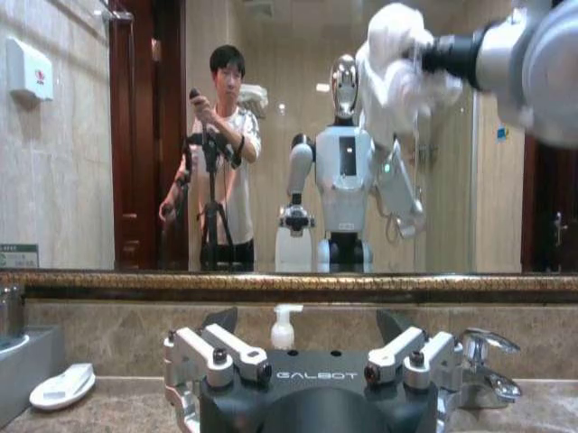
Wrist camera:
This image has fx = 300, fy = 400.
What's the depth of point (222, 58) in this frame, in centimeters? 166 centimeters
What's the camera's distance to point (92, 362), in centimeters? 65 centimeters
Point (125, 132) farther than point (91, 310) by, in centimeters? 129 centimeters
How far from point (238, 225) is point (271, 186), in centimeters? 143 centimeters
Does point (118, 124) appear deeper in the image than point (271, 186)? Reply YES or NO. NO
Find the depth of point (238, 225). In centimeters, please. 178 centimeters
